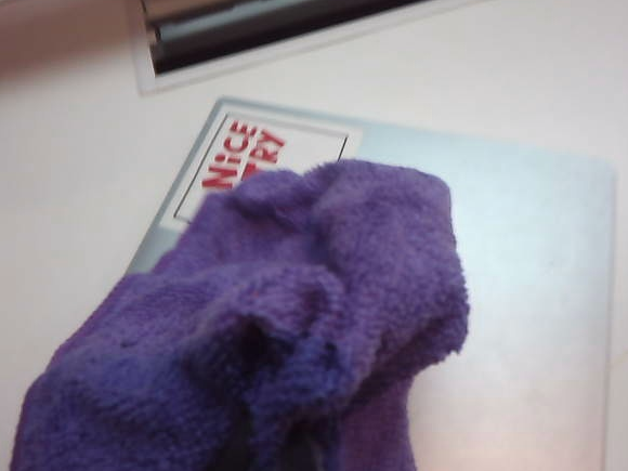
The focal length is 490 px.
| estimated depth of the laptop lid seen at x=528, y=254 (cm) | 24 |
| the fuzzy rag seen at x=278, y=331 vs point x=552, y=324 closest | fuzzy rag seen at x=278, y=331 |
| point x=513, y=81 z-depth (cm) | 33 |
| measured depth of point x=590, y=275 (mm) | 230 |
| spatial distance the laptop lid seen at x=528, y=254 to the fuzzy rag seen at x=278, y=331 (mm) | 187 |
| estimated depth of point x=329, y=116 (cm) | 30 |
